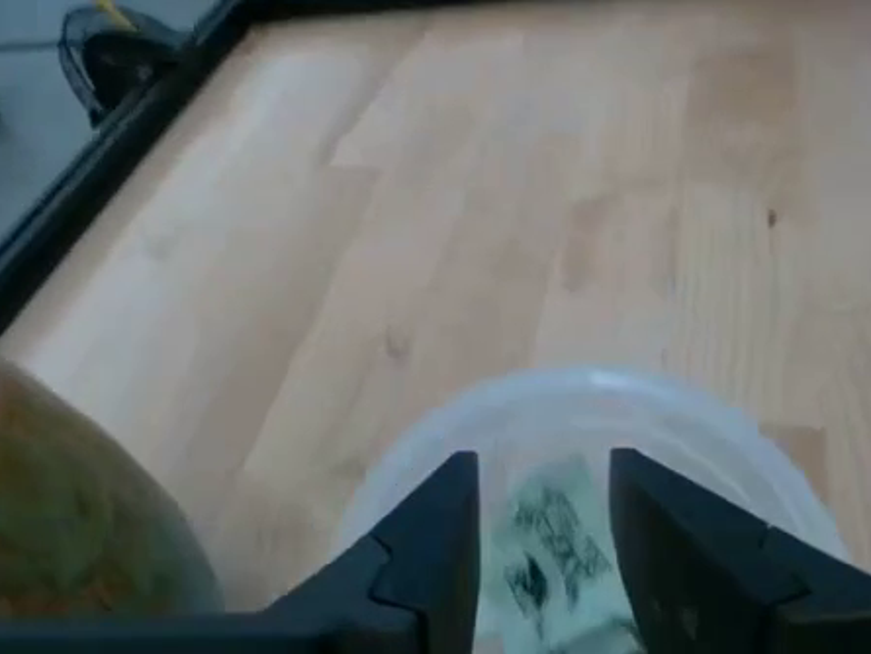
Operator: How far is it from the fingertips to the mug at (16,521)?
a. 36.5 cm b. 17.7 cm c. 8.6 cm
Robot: c
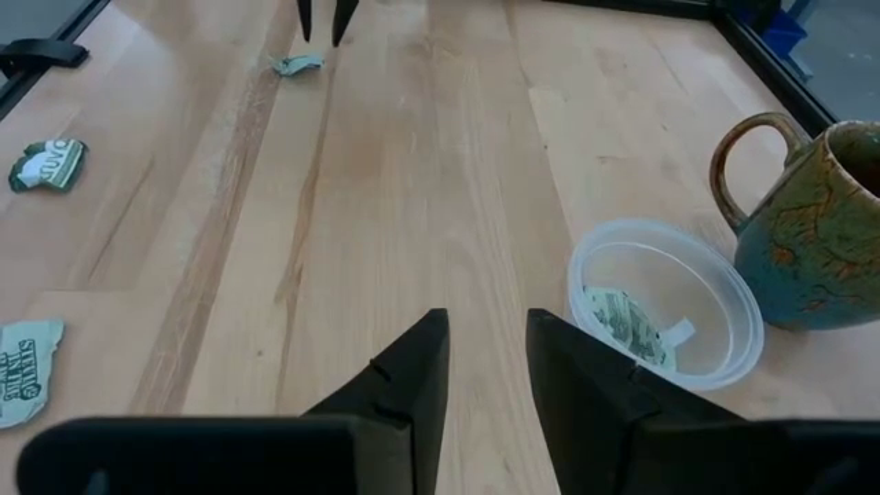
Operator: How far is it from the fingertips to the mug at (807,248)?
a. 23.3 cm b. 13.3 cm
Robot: a
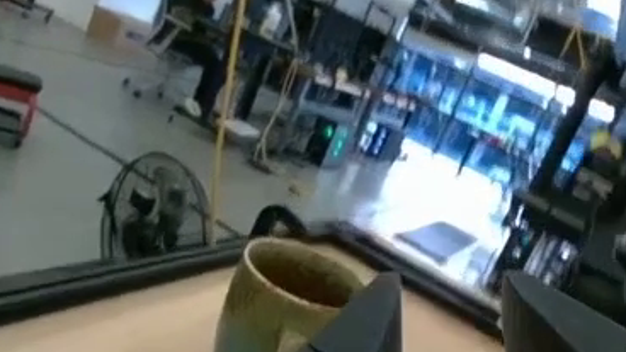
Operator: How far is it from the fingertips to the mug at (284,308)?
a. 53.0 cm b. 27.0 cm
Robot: b
